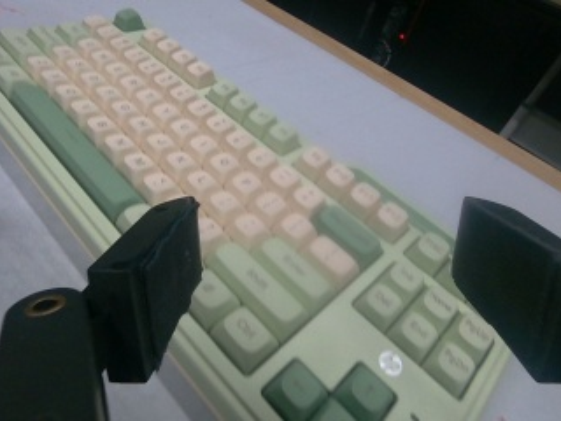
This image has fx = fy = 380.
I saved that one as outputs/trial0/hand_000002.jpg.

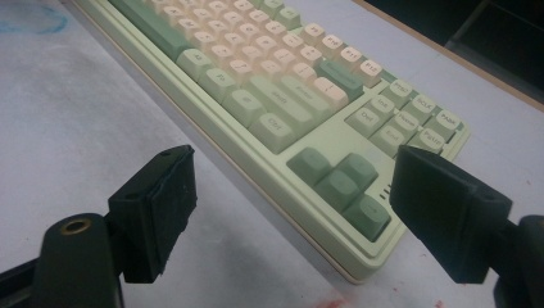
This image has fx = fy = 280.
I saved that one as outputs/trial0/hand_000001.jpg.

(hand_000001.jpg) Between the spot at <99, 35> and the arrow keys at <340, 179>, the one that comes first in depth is the arrow keys at <340, 179>.
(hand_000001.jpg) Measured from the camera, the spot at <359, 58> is 213 millimetres away.
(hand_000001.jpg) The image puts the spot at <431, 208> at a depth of 80 millimetres.
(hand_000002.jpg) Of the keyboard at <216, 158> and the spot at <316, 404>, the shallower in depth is the spot at <316, 404>.
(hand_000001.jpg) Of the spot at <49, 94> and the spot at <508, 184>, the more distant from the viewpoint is the spot at <508, 184>.
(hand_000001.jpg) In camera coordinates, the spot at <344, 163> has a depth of 153 millimetres.
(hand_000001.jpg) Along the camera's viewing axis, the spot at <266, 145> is 154 millimetres out.
